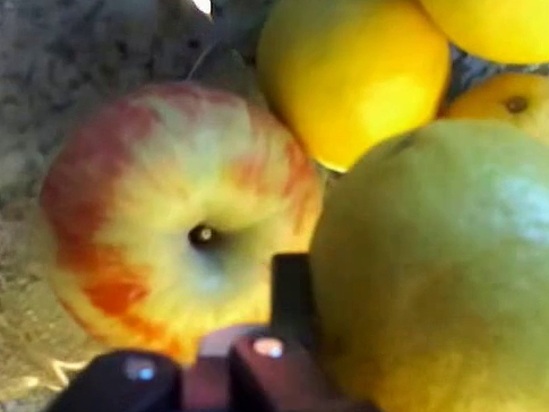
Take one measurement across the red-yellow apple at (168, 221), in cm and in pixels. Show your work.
Actual size ≈ 7.8 cm
Endpoints: (97, 339), (244, 96)
Apparent size = sqrt((244 - 97)^2 + (339 - 96)^2) = 284 px
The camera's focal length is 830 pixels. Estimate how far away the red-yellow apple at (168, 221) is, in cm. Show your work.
Depth = focal length * actual size / apparent size = 830 * 7.8 / 284 = 22.8 cm
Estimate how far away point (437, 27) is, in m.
0.236
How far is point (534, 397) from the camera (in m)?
0.132
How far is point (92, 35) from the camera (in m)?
0.274
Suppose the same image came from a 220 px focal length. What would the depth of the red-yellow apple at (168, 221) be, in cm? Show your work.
Depth = focal length * actual size / apparent size = 220 * 7.8 / 284 = 6.0 cm
